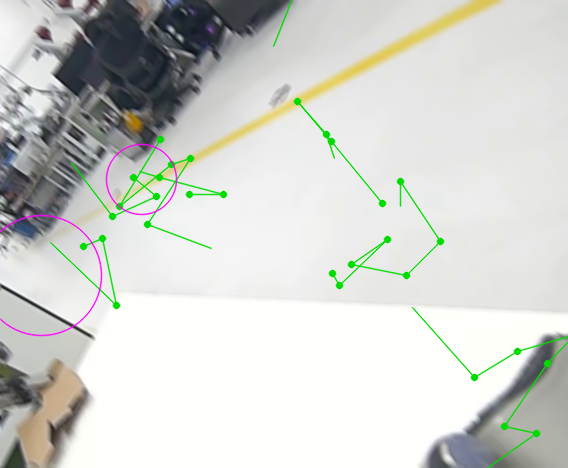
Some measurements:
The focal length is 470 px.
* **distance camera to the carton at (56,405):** 704 mm
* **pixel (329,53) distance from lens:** 1987 mm
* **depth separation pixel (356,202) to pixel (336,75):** 503 mm
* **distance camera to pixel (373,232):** 1216 mm
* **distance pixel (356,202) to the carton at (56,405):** 920 mm
